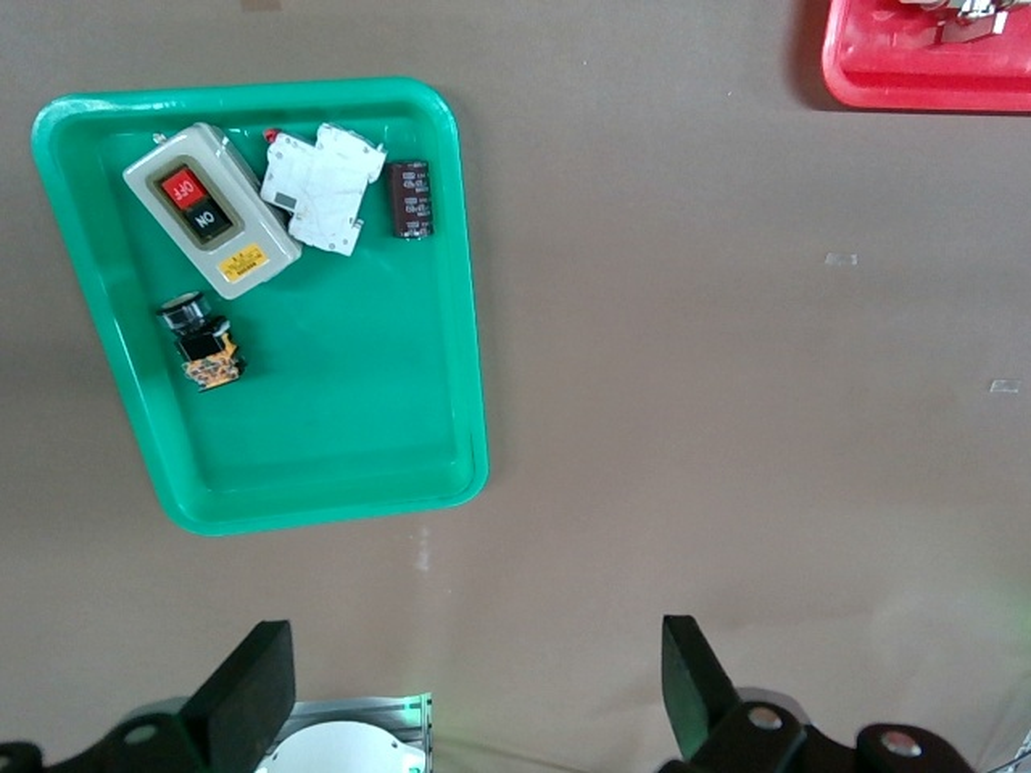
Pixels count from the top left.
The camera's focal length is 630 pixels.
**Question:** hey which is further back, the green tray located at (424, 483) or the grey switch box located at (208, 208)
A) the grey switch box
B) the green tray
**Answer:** B) the green tray

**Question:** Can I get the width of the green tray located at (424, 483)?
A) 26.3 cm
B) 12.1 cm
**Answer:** A) 26.3 cm

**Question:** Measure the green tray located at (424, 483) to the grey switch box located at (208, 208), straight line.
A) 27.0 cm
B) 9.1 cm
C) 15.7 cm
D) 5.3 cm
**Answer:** A) 27.0 cm

